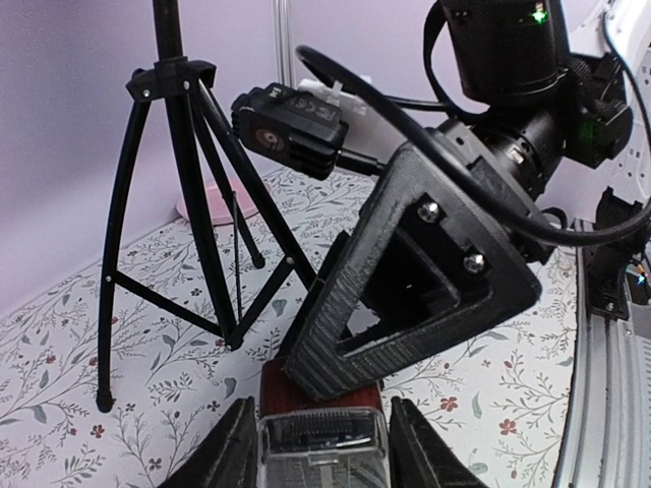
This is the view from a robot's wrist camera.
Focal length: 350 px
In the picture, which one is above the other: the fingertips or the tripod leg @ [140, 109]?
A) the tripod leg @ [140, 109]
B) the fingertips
A)
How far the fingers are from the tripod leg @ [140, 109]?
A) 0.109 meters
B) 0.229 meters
B)
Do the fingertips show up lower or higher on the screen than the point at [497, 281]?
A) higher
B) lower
B)
